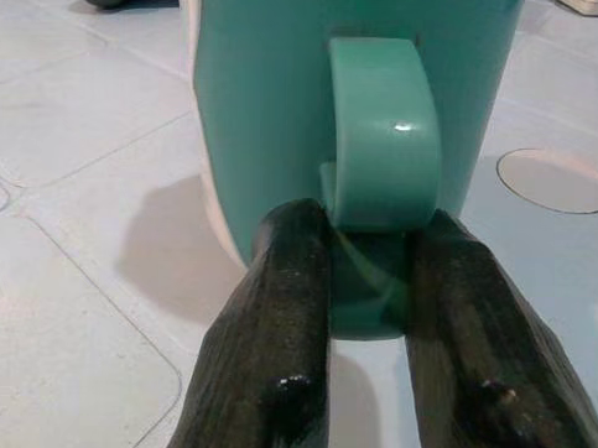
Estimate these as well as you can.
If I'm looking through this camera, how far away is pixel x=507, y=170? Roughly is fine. Its depth is about 22 centimetres.
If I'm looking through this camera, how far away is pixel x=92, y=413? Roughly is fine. Its depth is about 13 centimetres.
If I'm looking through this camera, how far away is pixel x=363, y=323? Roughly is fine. Its depth is about 9 centimetres.
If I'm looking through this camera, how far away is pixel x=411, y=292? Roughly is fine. Its depth is about 8 centimetres.
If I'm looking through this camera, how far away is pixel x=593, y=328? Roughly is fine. Its depth is about 15 centimetres.
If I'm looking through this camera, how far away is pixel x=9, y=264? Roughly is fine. Its depth is about 17 centimetres.
